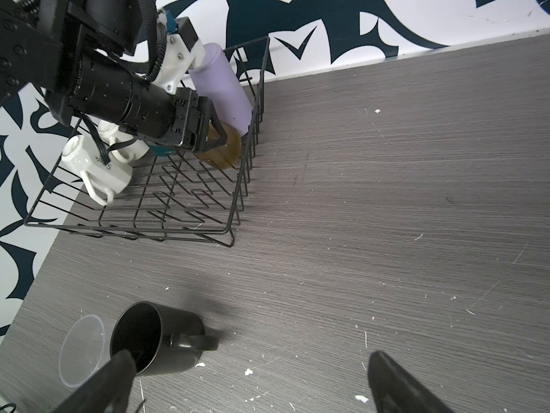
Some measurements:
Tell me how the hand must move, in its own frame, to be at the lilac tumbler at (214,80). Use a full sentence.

The end effector reaches the lilac tumbler at (214,80) with its fingertips after moving 6.9 cm to the left, 10.1 cm up and 36.6 cm forward.

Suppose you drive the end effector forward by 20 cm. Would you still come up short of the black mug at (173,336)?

no

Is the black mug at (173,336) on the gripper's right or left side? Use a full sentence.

The black mug at (173,336) is positioned to the gripper's left.

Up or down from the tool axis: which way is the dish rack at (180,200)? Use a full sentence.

In the gripper's own frame, the vertical direction toward the dish rack at (180,200) is down.

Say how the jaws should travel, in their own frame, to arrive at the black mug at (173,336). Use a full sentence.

In the gripper's own frame, the offset from the fingertips to the black mug at (173,336) is 10.4 cm to the left, 16.0 cm down and 14.6 cm forward.

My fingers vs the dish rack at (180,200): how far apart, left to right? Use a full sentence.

Centering the tool tip on the dish rack at (180,200) calls for a sideways translation of 15.7 cm to the left.

